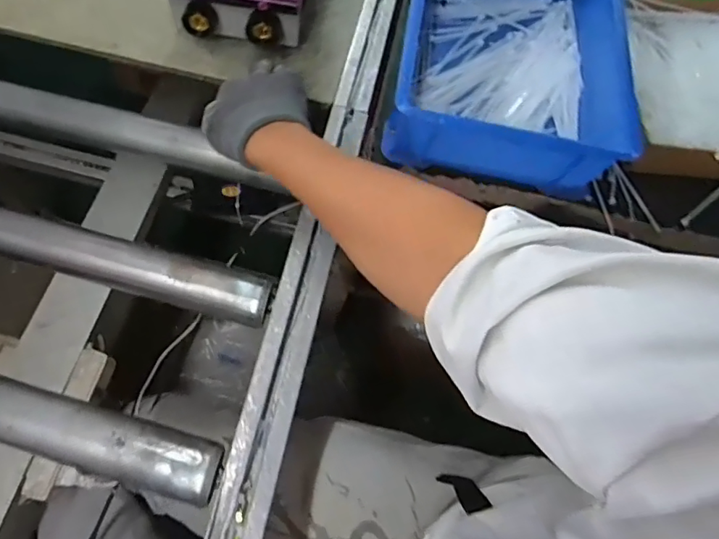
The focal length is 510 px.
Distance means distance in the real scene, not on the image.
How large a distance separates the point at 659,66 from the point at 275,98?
0.41 metres

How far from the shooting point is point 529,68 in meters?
0.56

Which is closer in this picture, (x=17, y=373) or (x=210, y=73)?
(x=210, y=73)

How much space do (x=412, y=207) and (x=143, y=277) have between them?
0.26 metres

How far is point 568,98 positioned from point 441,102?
0.429ft

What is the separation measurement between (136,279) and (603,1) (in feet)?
1.90

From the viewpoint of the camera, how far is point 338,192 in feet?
1.27

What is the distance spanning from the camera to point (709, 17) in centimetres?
59.5

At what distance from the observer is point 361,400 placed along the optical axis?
3.746ft

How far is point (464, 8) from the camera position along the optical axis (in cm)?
59.9

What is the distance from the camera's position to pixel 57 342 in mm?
617

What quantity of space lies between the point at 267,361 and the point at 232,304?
6.9 centimetres

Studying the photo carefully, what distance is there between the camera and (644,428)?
210mm

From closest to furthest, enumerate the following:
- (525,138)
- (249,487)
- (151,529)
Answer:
(249,487) < (525,138) < (151,529)

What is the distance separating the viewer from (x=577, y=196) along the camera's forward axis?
0.52m

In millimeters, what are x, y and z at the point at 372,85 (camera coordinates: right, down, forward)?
(13, -208, 555)

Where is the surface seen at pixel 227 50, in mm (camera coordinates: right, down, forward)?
(-153, -254, 545)

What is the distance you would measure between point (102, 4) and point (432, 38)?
39.5 centimetres

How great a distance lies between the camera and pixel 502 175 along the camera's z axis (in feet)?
1.64

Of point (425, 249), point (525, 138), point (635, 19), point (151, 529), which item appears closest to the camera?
point (425, 249)

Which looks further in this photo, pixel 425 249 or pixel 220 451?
pixel 220 451

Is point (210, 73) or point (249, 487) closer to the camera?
point (249, 487)

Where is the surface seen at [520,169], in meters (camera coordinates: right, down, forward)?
(0.144, -0.094, 0.485)
